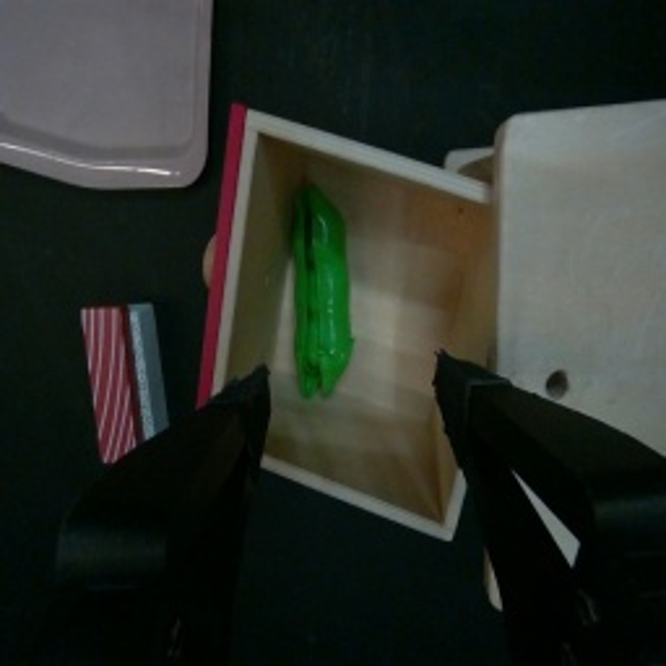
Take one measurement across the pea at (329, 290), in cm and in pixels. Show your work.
Actual span: about 3.2 cm
Endpoints: (294, 292), (349, 289)
Apparent span = sqrt((349 - 294)^2 + (292 - 289)^2) = 55 px
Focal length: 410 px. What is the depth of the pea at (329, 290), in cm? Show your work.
Distance = focal length * actual span / apparent span = 410 * 3.2 / 55 = 23.9 cm
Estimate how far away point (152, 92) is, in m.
0.24
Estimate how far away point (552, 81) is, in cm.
23.2
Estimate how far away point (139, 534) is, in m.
0.07
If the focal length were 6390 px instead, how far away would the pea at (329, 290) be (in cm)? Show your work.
Distance = focal length * actual span / apparent span = 6390 * 3.2 / 55 = 371.8 cm
